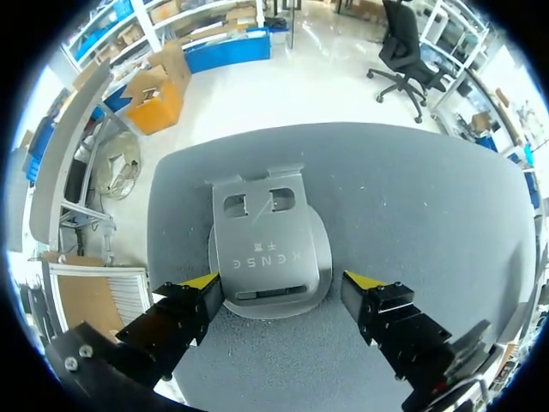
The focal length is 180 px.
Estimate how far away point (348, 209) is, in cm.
13.2
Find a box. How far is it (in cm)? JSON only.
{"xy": [155, 106], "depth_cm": 85.8}
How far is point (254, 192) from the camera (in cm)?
11.3
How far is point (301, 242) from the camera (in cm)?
10.6
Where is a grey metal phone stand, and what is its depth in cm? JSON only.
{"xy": [268, 245], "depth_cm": 10.6}
